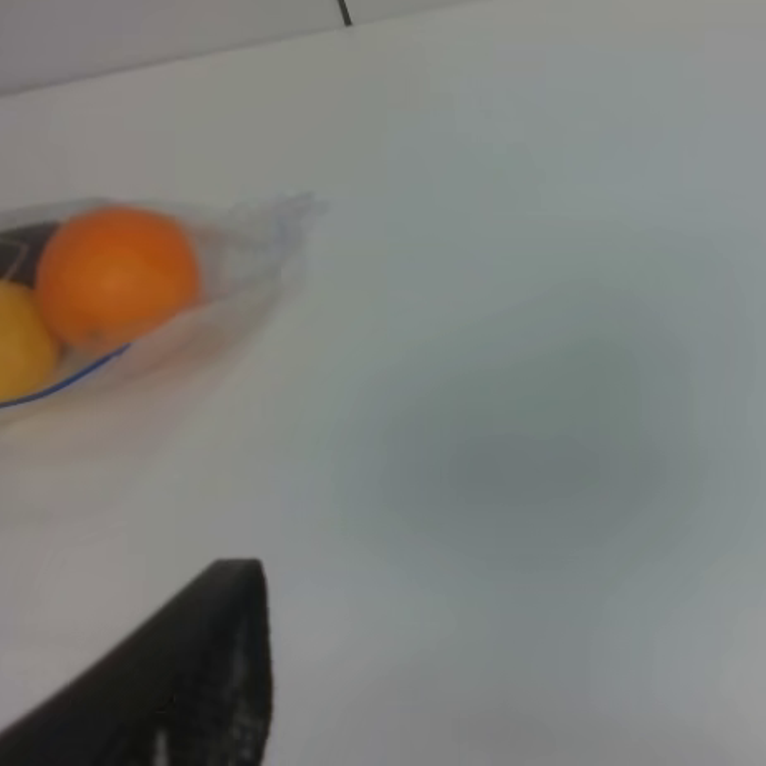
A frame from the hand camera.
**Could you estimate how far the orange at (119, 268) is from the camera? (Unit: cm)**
About 47.8 centimetres

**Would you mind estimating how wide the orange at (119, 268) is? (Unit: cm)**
About 7.6 centimetres

